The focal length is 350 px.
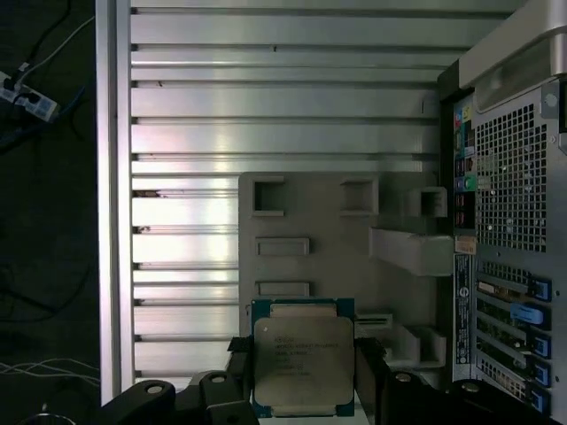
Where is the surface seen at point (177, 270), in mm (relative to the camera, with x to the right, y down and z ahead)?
(-115, 59, 382)

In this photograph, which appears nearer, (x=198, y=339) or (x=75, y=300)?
(x=198, y=339)

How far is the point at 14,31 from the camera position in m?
1.161

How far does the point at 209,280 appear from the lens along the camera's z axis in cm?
38.2

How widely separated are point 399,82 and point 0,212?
1337mm

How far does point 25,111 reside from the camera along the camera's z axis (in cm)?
113.5

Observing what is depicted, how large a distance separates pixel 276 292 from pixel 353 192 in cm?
13.4

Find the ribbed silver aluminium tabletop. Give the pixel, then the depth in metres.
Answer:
(186,97), 0.378 metres

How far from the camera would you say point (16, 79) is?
113.0 centimetres

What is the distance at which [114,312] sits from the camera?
0.380 meters

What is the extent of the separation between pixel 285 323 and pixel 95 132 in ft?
4.092

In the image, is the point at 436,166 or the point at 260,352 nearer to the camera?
the point at 260,352

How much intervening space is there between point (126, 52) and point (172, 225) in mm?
193

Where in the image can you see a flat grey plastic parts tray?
(310,221)

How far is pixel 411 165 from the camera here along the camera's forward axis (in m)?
0.387

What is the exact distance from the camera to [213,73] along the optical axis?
0.379m

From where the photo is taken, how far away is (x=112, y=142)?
0.376 m

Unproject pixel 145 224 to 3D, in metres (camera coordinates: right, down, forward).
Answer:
(-0.150, 0.008, 0.380)

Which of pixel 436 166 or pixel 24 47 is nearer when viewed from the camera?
pixel 436 166
